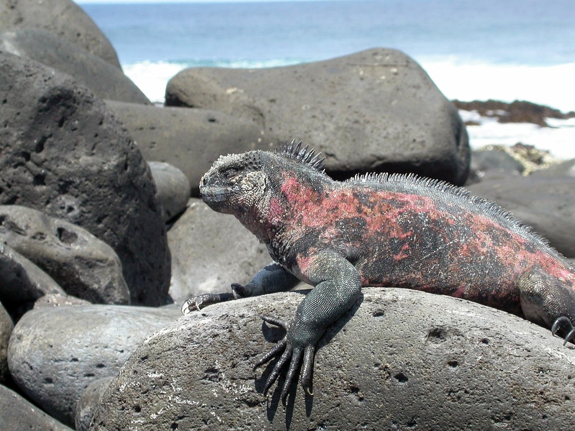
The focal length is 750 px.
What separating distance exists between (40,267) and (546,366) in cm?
421

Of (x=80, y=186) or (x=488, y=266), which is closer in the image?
(x=488, y=266)

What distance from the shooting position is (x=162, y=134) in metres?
9.64

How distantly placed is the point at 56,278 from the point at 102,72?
17.6ft

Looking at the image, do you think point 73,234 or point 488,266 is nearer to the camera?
point 488,266

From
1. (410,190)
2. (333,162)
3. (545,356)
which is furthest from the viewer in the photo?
(333,162)

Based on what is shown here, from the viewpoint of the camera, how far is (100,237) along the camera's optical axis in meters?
6.79

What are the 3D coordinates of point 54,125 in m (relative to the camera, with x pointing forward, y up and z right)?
(6.63, 0.79, -2.07)

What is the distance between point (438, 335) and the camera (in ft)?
10.6

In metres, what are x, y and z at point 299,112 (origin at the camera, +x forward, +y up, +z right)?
(10.82, 1.49, 0.17)

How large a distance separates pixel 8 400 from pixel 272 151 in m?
2.05

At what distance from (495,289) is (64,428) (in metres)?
2.60

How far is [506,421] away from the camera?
10.2ft

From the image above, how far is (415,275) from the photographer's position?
3.67 meters

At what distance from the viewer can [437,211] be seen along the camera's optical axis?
3732 millimetres

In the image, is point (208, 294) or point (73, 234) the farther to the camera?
point (73, 234)

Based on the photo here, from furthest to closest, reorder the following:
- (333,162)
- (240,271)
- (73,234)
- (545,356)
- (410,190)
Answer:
(333,162), (240,271), (73,234), (410,190), (545,356)

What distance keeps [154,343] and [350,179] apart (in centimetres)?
131

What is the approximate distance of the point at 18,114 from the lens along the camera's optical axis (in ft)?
21.4

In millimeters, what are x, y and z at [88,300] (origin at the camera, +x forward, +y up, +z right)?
(6078, -692, -1620)

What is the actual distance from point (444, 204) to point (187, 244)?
509 cm

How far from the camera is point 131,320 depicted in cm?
475

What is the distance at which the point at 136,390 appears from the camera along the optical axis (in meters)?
3.36
